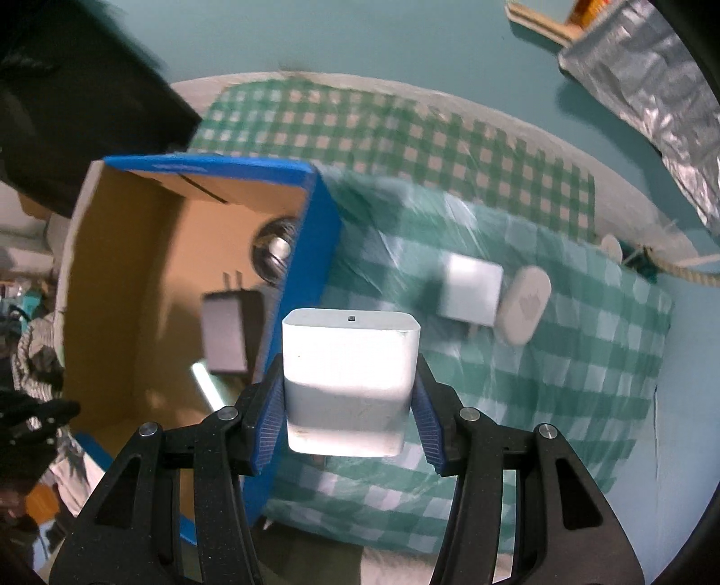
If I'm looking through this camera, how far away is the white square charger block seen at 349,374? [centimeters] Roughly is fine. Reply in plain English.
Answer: I'd say 10 cm.
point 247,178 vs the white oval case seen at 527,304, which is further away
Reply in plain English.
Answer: The white oval case seen at 527,304.
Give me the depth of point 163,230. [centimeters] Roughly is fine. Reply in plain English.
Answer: It's about 27 cm away.
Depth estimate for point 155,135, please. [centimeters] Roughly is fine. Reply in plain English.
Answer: That's 71 cm.
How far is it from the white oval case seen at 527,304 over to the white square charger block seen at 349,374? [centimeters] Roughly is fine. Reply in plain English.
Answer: Around 18 cm.
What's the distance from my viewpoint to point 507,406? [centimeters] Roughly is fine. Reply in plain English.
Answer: Somewhere near 22 cm.
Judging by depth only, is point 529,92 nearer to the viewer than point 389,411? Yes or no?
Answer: No.
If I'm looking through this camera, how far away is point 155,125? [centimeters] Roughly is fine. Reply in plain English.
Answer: 68 cm or so.
